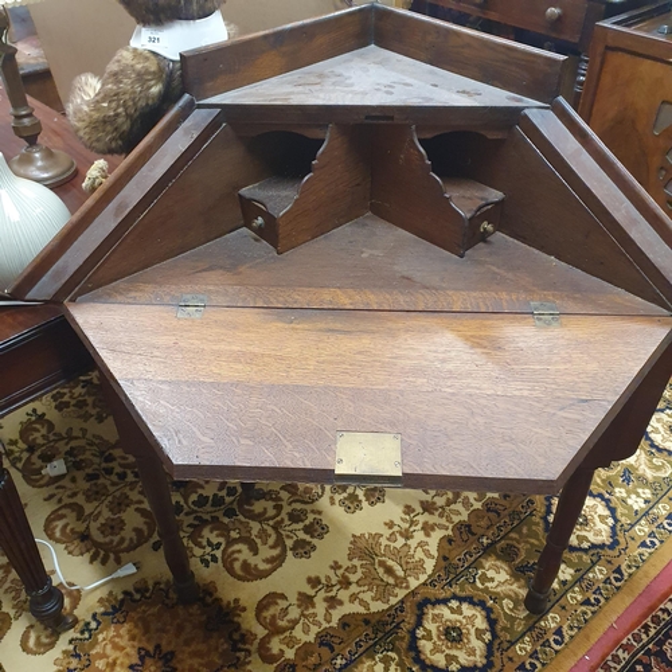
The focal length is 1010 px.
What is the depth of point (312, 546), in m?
1.77
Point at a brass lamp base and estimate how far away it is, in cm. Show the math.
Pixel: (43, 165)
Edge pixels: (11, 160), (75, 171)
Size in pixels = sqrt((75 - 11)**2 + (171 - 160)**2) = 65 px
Real size ~ 10.5 cm
Depth = focal length * real size / size in pixels = 1010 * 10.5 / 65 = 163.2 cm
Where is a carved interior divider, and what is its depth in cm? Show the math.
Pixel: (312, 192)
Edge pixels: (256, 233), (368, 153)
Size in pixels = sqrt((368 - 256)**2 + (233 - 153)**2) = 138 px
Real size ~ 19.1 cm
Depth = focal length * real size / size in pixels = 1010 * 19.1 / 138 = 139.8 cm
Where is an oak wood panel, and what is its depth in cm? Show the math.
Pixel: (375, 276)
Edge pixels: (85, 296), (665, 312)
Size in pixels = sqrt((665 - 85)**2 + (312 - 296)**2) = 580 px
Real size ~ 77.8 cm
Depth = focal length * real size / size in pixels = 1010 * 77.8 / 580 = 135.5 cm
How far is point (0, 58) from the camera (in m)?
1.52
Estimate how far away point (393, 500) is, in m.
1.85
